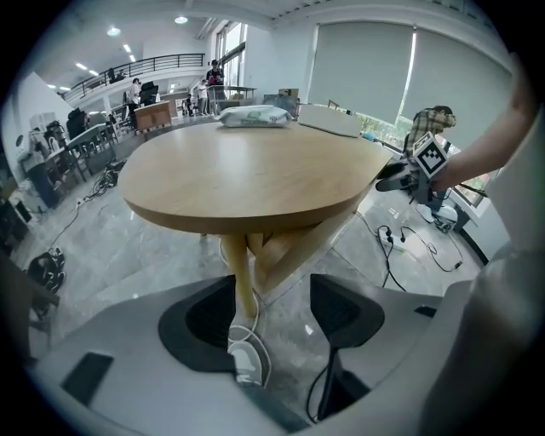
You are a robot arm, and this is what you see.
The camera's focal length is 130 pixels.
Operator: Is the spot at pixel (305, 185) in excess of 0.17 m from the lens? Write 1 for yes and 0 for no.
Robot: 0
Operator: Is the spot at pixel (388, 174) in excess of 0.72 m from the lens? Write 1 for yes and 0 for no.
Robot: 0
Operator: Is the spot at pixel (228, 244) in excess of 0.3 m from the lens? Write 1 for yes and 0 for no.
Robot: 0
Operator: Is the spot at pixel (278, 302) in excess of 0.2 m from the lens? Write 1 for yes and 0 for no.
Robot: 1
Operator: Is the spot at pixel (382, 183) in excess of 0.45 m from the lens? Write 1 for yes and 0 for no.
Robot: 0
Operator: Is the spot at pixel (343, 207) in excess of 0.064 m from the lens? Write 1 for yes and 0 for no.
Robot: 1
